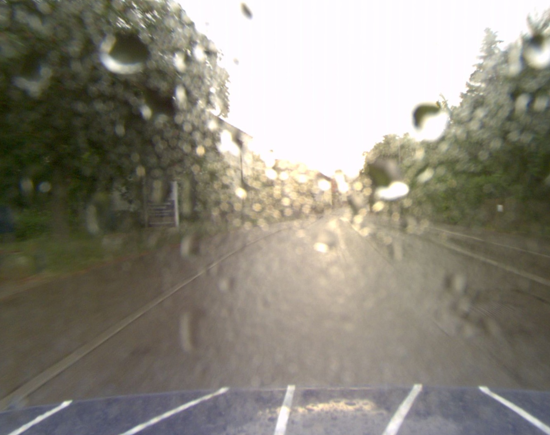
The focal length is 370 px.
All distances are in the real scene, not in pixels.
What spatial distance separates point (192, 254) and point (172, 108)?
407 cm

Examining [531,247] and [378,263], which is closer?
[378,263]

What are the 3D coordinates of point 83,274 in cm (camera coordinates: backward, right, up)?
(-790, -388, -114)

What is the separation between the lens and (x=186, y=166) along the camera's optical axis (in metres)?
10.6

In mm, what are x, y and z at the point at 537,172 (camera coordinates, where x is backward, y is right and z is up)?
(-8711, 6366, 1094)

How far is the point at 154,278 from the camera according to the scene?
25.4 feet

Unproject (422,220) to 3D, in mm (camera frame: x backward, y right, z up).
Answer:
(-26803, 10802, -172)

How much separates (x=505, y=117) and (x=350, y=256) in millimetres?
5512

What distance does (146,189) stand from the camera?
14.0 meters

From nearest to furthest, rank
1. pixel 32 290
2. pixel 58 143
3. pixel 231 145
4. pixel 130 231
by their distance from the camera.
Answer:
pixel 32 290
pixel 58 143
pixel 130 231
pixel 231 145

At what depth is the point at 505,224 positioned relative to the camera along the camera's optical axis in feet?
44.8

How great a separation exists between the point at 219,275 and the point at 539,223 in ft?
32.2

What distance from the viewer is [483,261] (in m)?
15.7

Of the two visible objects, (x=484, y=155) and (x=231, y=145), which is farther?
(x=231, y=145)

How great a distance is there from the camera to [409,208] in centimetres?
3141

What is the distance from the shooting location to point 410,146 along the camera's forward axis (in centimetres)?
6918

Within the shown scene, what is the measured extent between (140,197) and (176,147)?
278 inches

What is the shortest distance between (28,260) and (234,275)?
3.84 meters

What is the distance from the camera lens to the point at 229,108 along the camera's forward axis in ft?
39.9

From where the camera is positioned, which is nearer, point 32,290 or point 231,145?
point 32,290

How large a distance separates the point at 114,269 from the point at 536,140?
10885 millimetres

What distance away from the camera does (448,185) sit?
19.7m

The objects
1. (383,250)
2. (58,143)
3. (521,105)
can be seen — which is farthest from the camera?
(383,250)
